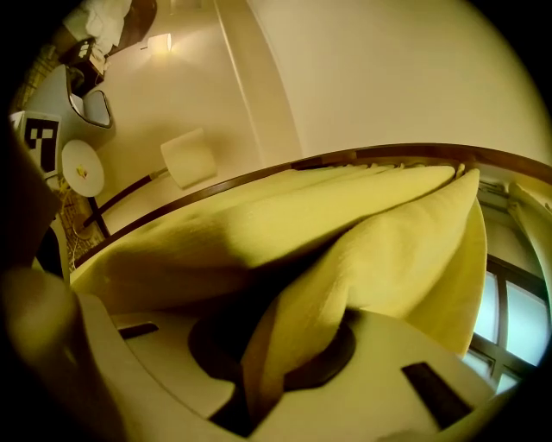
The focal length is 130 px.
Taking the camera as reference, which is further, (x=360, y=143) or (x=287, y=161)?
(x=287, y=161)

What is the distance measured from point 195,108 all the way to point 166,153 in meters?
0.774

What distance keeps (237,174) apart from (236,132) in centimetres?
51.7

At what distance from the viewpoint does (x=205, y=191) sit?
823 millimetres

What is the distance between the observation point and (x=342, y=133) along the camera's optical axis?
1.130 metres

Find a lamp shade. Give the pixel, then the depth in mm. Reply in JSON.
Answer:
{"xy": [190, 159], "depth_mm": 869}

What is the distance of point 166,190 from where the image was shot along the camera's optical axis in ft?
3.533

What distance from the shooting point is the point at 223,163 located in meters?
1.353

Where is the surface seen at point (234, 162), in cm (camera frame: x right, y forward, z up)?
(-50.7, 140.7, 65.6)

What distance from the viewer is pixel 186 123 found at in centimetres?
103.5

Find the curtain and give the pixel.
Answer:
[379, 251]

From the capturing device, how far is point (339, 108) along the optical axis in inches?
39.45

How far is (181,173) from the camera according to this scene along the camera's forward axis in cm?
88.6

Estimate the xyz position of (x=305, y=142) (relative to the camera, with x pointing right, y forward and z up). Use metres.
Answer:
(0.398, 1.649, 1.080)

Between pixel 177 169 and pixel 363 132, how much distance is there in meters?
1.650

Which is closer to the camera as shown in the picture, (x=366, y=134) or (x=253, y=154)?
(x=366, y=134)

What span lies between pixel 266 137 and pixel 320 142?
68.2cm

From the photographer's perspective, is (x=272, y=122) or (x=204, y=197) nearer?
(x=204, y=197)

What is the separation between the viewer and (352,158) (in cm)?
69.4
